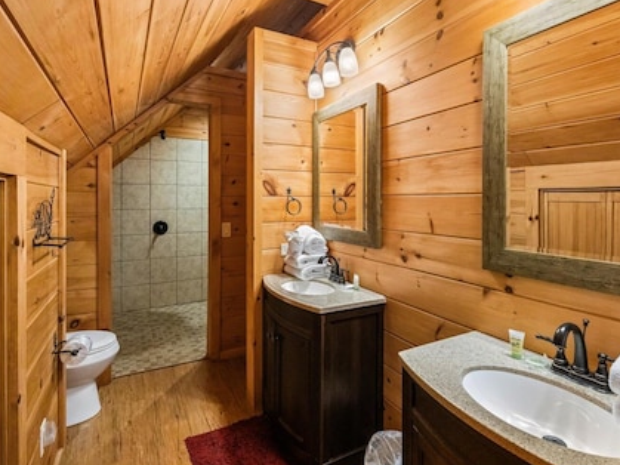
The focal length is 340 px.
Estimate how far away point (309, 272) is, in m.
2.086
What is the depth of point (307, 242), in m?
2.127
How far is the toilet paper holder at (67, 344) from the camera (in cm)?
162.6
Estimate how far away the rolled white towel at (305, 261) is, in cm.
210.5
